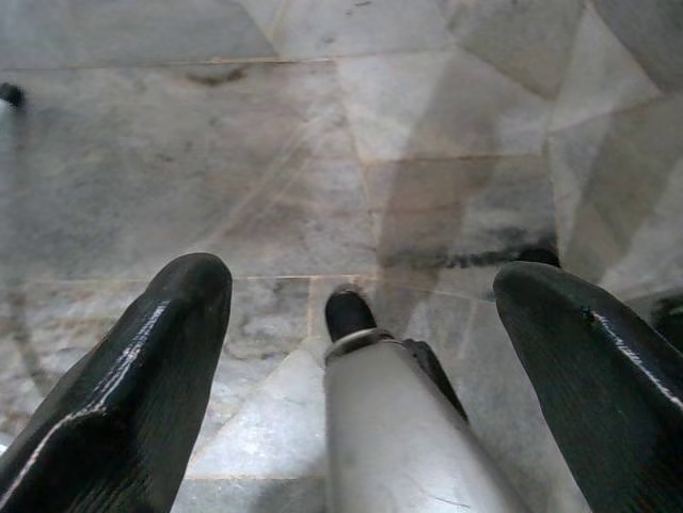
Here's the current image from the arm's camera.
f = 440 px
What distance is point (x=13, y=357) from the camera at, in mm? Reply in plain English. It's roughly 654 mm from the lens.
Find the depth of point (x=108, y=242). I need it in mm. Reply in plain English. 648 mm.
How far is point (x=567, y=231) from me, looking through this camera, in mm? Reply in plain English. It's roughly 645 mm from the lens.
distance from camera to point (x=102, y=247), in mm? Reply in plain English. I'd say 648 mm.
